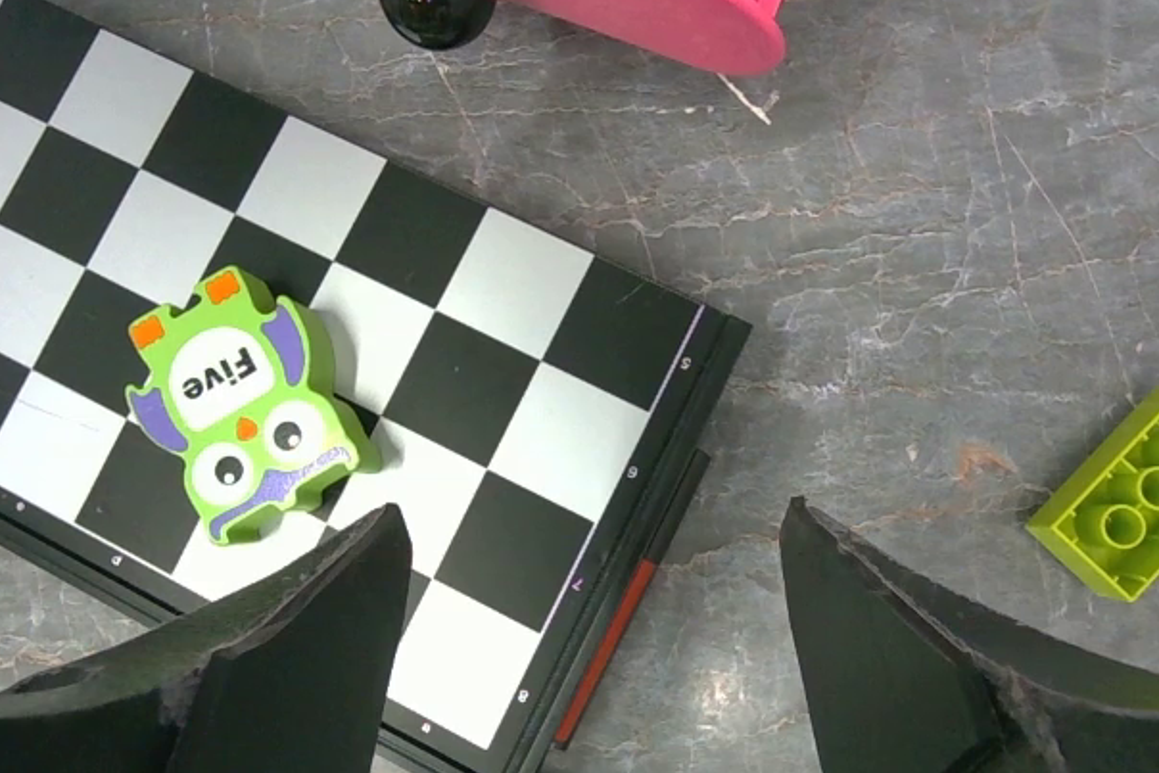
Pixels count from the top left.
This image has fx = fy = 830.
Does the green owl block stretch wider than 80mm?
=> No
